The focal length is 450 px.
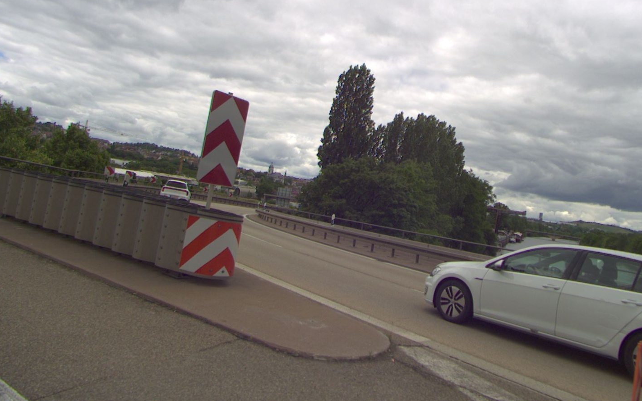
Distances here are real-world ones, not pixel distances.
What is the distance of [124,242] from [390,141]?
58.2 metres

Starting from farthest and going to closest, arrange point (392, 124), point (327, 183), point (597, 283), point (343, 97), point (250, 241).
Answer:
point (392, 124) → point (343, 97) → point (327, 183) → point (250, 241) → point (597, 283)

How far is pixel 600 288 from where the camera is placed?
16.9 ft

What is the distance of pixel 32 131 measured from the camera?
2886 cm

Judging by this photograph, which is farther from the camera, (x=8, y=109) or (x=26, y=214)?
(x=8, y=109)

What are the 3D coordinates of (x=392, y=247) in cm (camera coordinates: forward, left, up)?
(1687, -275, -175)

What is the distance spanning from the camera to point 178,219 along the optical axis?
599 cm

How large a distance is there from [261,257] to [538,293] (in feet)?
21.6

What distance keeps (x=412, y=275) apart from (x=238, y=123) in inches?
328

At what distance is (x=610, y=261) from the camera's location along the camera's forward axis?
520 cm

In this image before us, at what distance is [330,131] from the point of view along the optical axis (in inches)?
1848

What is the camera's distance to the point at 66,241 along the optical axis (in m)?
7.78

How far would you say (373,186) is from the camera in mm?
38022

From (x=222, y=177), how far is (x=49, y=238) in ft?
11.7

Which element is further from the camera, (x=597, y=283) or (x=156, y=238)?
(x=156, y=238)

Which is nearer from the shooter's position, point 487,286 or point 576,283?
point 576,283

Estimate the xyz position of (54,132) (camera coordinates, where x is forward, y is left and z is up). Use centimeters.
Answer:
(3910, 2189, 545)

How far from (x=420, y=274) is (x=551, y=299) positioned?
847cm

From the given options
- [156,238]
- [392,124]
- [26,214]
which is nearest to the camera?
[156,238]

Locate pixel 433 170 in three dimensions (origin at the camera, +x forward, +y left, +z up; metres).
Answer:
(67.46, -17.45, 4.49)

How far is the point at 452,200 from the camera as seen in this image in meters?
74.3

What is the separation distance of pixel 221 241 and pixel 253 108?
1836mm

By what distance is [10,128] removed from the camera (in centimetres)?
2779
